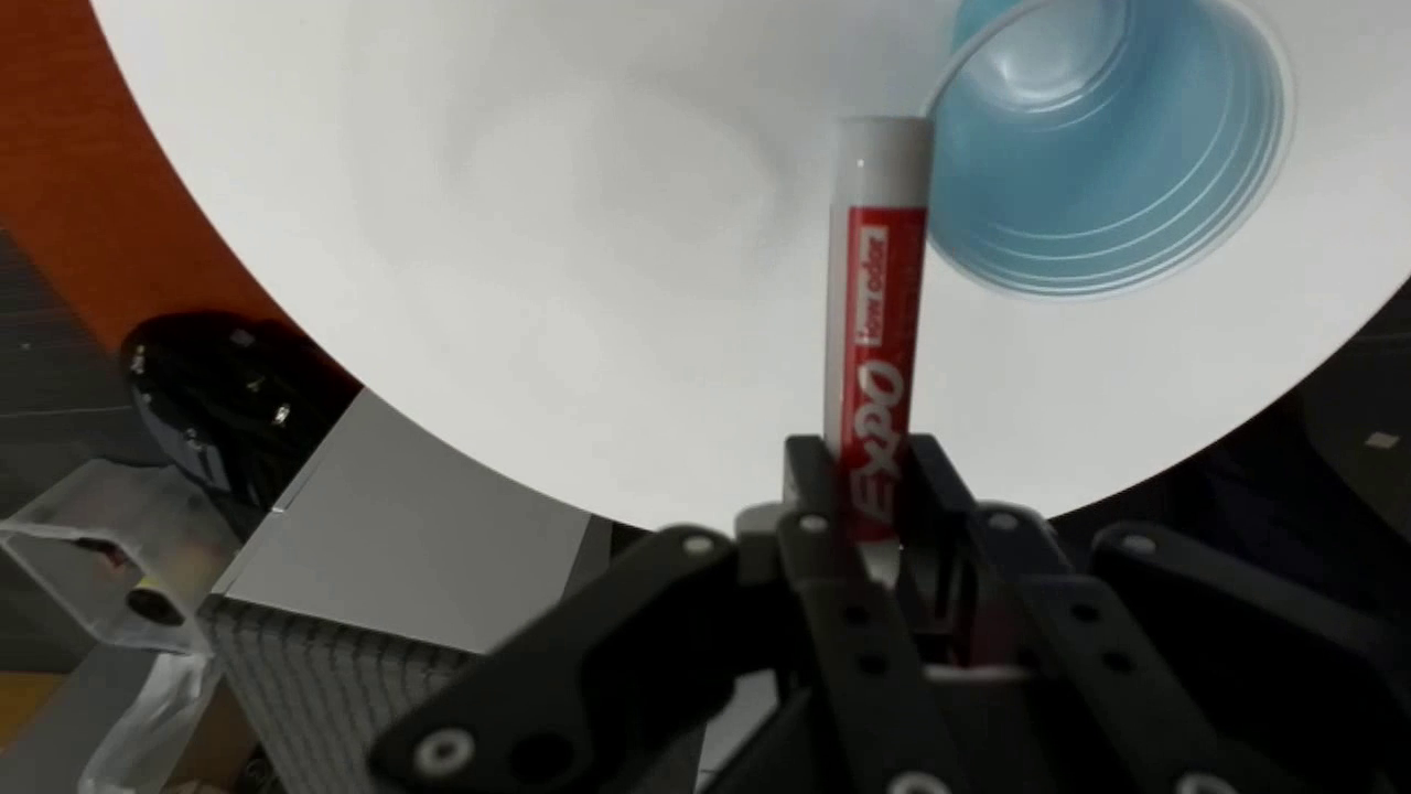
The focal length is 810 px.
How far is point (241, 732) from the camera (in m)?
2.21
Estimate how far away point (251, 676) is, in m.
1.29
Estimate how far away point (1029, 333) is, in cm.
41.2
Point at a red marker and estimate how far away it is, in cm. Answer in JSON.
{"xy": [884, 145], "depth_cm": 13.7}
